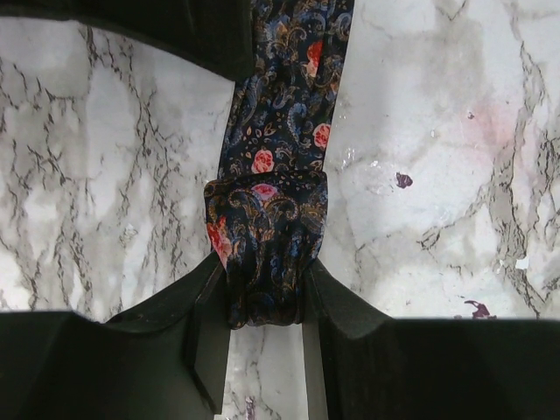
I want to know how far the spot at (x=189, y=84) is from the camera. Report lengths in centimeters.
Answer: about 17.3 centimeters
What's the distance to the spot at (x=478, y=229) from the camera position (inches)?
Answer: about 6.9 inches
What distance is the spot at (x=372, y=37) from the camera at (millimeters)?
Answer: about 177 millimeters
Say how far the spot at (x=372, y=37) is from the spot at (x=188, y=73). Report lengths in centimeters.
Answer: about 9.7 centimeters
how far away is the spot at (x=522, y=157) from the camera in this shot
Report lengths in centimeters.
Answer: about 17.8 centimeters
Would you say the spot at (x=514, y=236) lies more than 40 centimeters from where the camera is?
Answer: no
